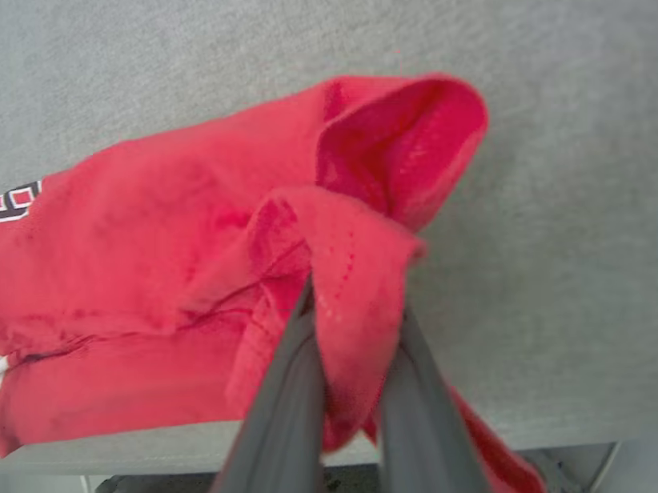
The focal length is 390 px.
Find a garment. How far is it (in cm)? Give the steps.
Pixel: (87, 303)
Endpoints: (140, 139), (223, 418)
Span in pixels = √((223 − 140)² + (418 − 139)²) = 291 px
Actual span ≈ 13.2 cm
Distance = focal length × actual span ÷ span in pixels = 390 × 13.2 ÷ 291 = 17.7 cm
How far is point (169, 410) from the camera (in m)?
0.189
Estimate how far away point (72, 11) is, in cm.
21.3
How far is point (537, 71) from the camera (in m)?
0.131
